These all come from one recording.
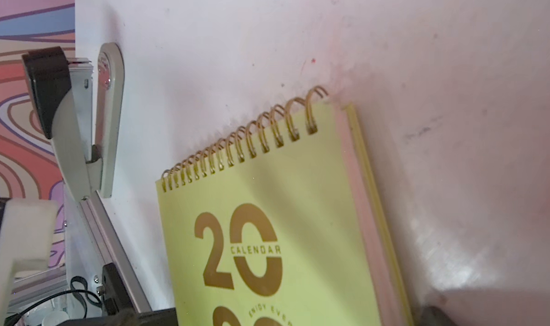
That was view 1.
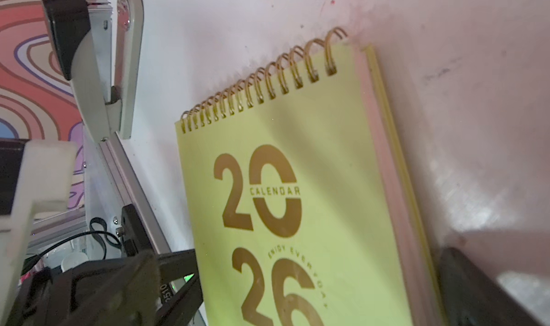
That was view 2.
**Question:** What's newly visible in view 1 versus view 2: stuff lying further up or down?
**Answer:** up

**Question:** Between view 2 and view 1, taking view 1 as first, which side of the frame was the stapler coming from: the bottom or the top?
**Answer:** the bottom

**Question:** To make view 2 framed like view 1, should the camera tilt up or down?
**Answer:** up

